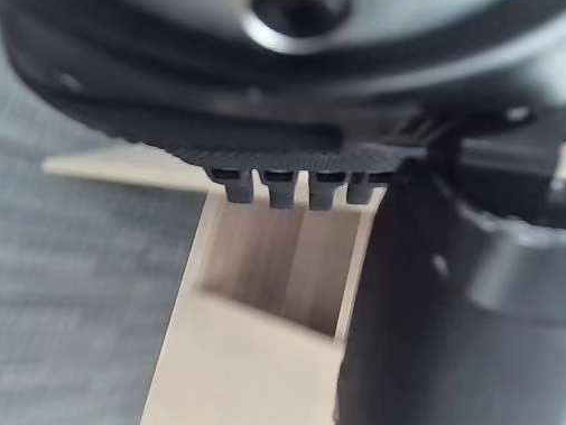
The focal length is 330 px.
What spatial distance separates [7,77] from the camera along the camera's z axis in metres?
0.59

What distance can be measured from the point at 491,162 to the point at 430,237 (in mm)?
15

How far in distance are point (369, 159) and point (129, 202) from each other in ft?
2.55

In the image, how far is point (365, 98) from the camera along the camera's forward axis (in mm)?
49

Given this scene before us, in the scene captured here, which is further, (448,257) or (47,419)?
(47,419)

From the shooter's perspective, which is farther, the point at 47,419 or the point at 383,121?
the point at 47,419

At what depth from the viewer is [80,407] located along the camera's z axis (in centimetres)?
71.6

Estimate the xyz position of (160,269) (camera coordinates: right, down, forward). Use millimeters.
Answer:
(-301, 142, 837)

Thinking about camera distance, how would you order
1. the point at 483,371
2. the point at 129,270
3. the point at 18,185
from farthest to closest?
the point at 129,270 > the point at 18,185 > the point at 483,371

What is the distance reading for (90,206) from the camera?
0.70 metres

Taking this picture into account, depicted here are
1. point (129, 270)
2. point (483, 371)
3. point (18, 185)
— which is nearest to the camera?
point (483, 371)

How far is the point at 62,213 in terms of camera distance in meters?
0.66

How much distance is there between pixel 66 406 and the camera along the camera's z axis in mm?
695

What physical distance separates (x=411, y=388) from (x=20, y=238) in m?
0.75

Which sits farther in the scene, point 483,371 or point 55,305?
point 55,305

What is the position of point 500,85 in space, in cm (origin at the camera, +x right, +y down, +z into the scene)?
(3.1, -1.8, 4.7)

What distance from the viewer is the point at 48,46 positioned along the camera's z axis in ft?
0.16

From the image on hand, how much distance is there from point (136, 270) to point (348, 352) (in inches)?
31.85

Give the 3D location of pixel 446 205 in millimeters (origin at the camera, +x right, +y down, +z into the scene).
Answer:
(25, -1, 50)

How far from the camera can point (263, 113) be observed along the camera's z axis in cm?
5.3

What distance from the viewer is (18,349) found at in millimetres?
625

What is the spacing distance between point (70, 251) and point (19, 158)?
18.8 centimetres

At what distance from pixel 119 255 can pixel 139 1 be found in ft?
2.61
